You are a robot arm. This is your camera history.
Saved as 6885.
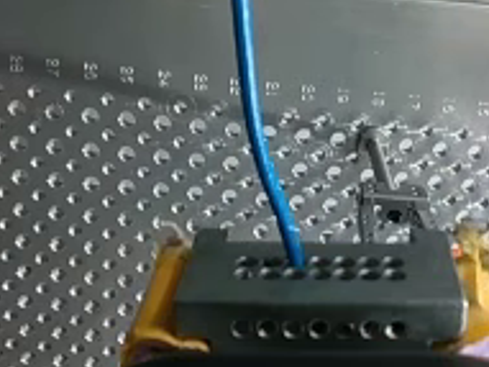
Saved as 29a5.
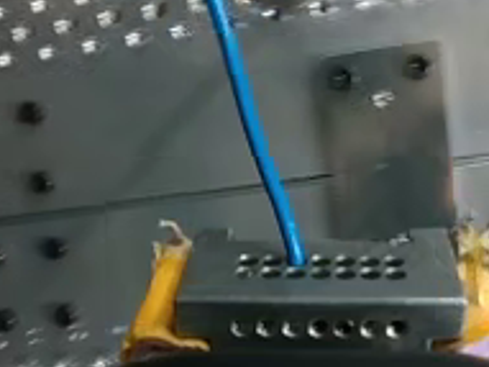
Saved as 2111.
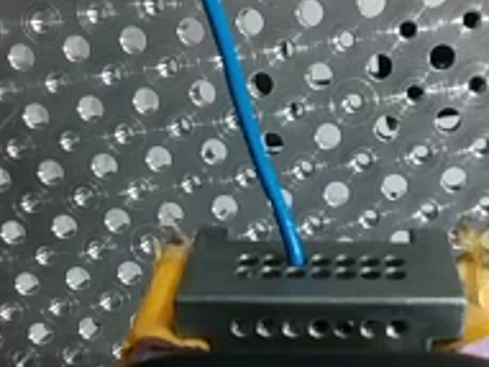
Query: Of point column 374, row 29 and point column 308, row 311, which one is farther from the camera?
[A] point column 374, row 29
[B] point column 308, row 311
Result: A
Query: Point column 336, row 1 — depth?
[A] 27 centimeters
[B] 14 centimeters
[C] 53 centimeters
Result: A
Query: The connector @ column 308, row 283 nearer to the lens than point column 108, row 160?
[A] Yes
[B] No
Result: A
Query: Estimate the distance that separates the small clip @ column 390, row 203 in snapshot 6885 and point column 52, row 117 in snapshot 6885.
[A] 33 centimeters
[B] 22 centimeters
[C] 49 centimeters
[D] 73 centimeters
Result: B
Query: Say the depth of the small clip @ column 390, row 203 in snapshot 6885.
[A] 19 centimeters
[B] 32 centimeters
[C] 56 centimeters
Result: B
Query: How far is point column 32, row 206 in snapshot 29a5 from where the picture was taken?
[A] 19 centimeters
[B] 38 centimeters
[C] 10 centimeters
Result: B
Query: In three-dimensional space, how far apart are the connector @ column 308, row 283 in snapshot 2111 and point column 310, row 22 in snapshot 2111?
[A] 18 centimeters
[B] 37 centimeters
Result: A
